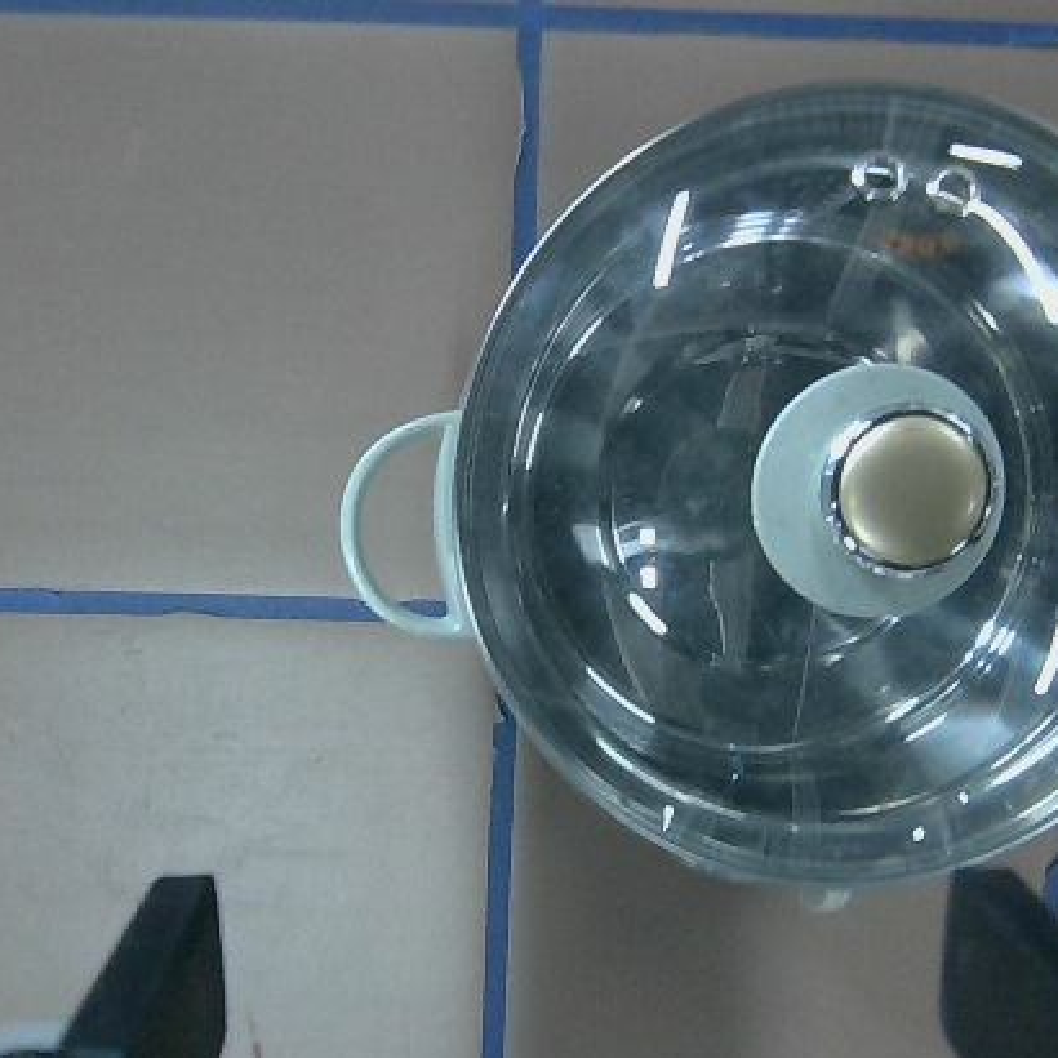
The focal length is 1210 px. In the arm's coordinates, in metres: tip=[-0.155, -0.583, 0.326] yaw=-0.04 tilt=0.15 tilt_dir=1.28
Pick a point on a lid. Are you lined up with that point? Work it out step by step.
Lid: at (847, 465)
Spot straight below the gripper: (522, 696)
Offset right in the image ≈ 0.080 m
Offset up in the image ≈ 0.065 m
Image right, in the arm's axes = (cos(yaw), sin(yaw)) = (cos(-0.04), sin(-0.04)) = (0.999, -0.040)
Image up, in the arm's axes = (-sin(yaw), cos(yaw)) = (0.040, 0.999)
Move = offset right * image right + offset up * image up = 0.080 * (0.999, -0.040) + 0.065 * (0.040, 0.999) = (0.083, 0.062) m
Goal = tip + move = (-0.155, -0.583) + (0.083, 0.062) = (-0.072, -0.521) m
Length of the move = sqrt(0.083^2 + 0.062^2) = 0.104 m
Lined up (within 0.02 m)? 0.104 >= 0.02, so no
